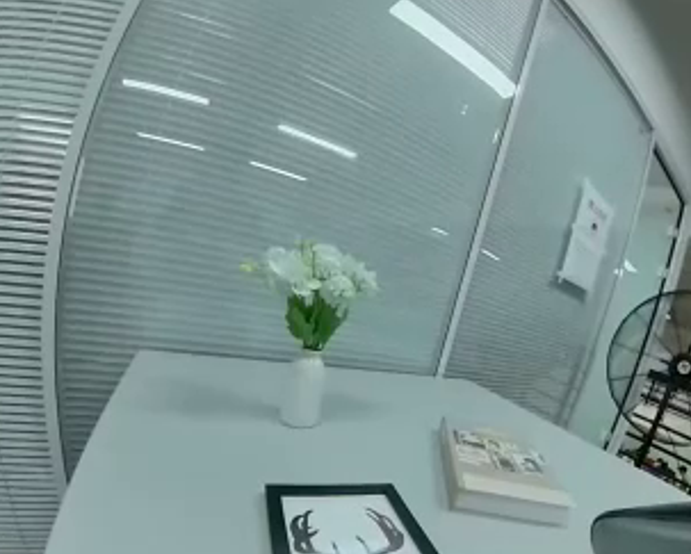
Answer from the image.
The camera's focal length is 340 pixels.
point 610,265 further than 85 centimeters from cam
yes
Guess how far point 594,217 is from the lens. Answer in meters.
1.39 meters
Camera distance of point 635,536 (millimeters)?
74 millimeters
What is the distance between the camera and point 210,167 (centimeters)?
82 centimeters
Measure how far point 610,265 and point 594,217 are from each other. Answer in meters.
0.32 meters
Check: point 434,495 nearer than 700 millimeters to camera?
yes
